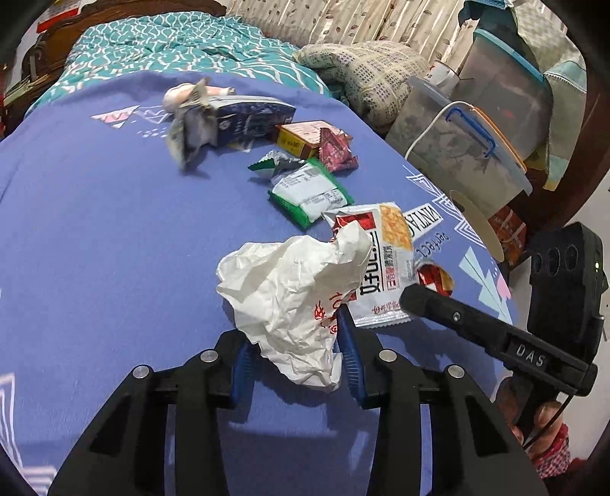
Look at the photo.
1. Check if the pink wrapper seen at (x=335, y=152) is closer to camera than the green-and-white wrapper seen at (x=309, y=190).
no
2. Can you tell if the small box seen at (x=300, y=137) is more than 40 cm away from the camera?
no
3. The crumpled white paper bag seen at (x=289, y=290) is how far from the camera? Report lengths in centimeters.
That's 9.2 cm.
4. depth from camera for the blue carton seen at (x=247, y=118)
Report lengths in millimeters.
Looks like 207 mm.
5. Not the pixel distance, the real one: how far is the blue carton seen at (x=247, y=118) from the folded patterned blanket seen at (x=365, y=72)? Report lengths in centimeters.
They're about 54.4 cm apart.
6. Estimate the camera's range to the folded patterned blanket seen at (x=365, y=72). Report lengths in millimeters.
501 mm.
